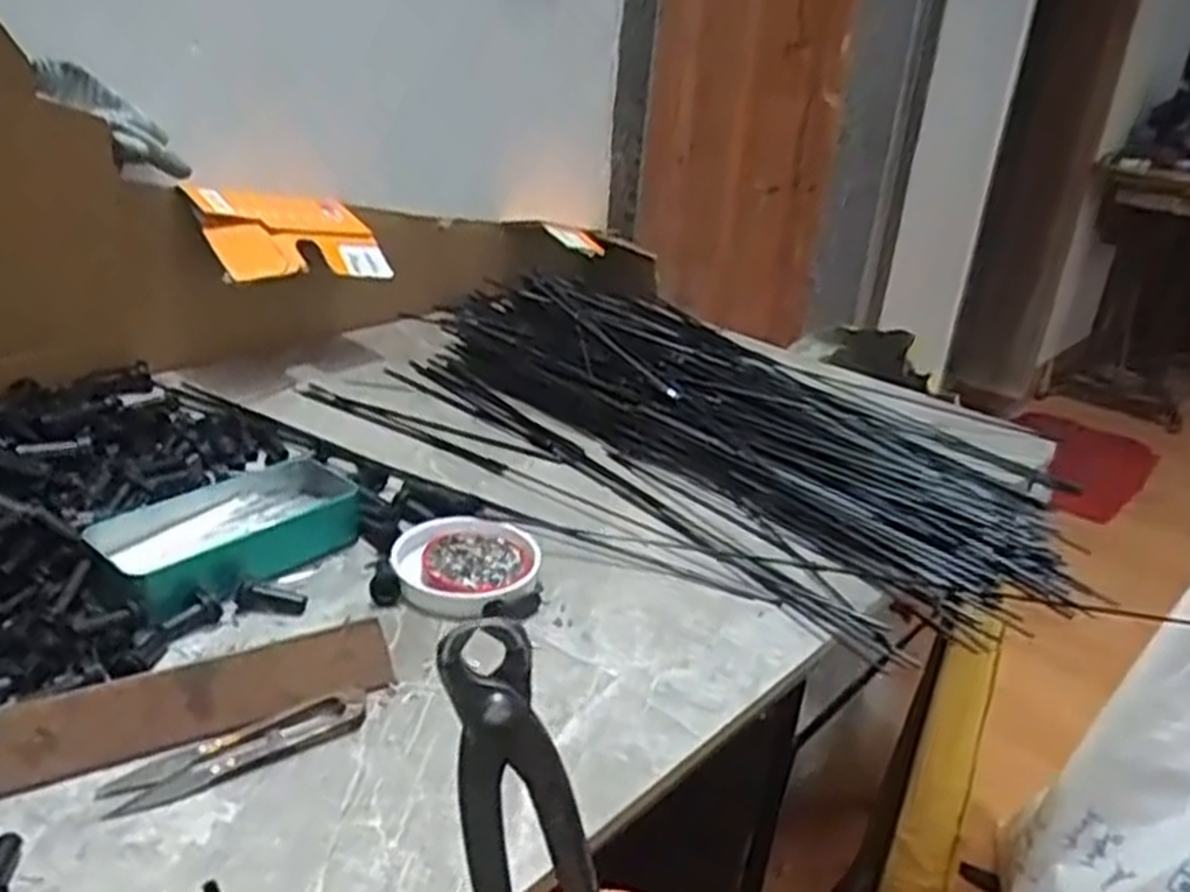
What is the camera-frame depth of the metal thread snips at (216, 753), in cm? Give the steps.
Opposite edges: (102, 799), (365, 696)
Real size parallel to the image plane ~ 13.0 cm
Apparent size = sqrt((365 - 102)**2 + (799 - 696)**2) = 282 px
Focal length ~ 970 px
Distance from the camera = focal length * real size / apparent size = 970 * 13.0 / 282 = 44.7 cm
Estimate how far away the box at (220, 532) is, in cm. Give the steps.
Opposite edges: (93, 583), (359, 496)
Real size parallel to the image plane ~ 17.1 cm
Apparent size = sqrt((359 - 93)**2 + (583 - 496)**2) = 280 px
Distance from the camera = focal length * real size / apparent size = 970 * 17.1 / 280 = 59.2 cm
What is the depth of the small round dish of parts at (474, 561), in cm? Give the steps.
Opposite edges: (388, 562), (541, 562)
Real size parallel to the image plane ~ 9.4 cm
Apparent size = 541 - 388 = 153 px
Distance from the camera = focal length * real size / apparent size = 970 * 9.4 / 153 = 59.6 cm
